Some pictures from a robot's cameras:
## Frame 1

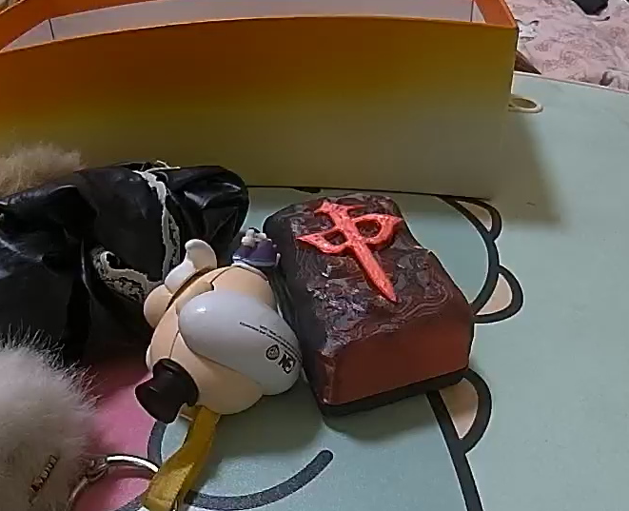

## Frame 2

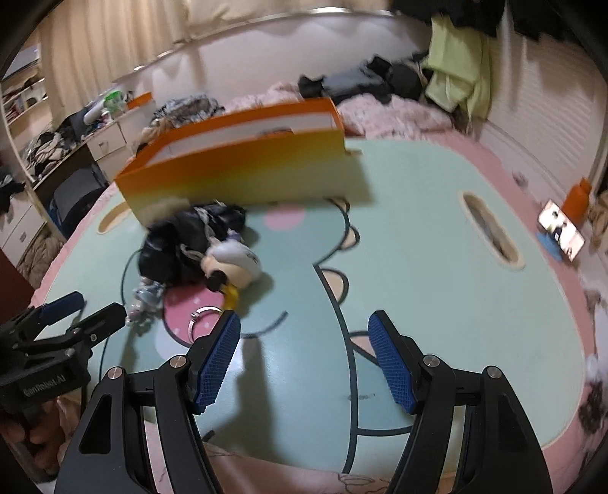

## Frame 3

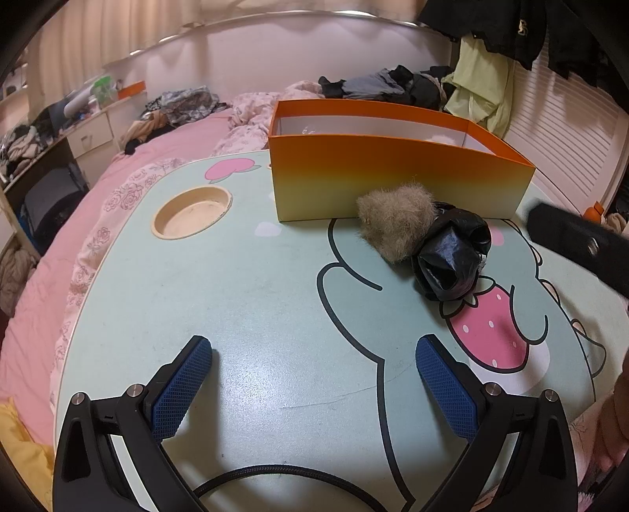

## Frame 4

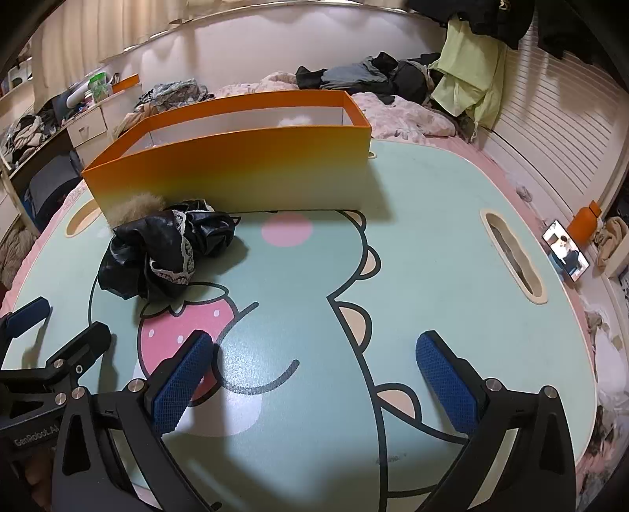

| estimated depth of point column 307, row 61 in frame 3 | 36.8 inches. |
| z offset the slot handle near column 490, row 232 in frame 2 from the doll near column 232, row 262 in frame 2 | 1.4 inches. |
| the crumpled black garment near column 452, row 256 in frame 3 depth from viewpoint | 4.0 inches. |
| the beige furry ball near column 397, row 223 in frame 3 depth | 4.8 inches. |
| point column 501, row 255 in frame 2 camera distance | 5.4 inches. |
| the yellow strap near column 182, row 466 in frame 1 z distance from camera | 4.7 inches. |
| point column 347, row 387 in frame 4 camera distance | 3.9 inches. |
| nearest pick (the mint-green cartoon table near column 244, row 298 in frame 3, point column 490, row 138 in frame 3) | The mint-green cartoon table near column 244, row 298 in frame 3. |
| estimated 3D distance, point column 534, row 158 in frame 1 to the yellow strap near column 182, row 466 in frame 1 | 7.3 inches. |
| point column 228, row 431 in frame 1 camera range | 5.1 inches. |
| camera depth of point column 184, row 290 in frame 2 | 6.0 inches. |
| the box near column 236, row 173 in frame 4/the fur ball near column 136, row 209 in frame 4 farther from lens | The box. |
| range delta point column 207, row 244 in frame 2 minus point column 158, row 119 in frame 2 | -35.5 inches. |
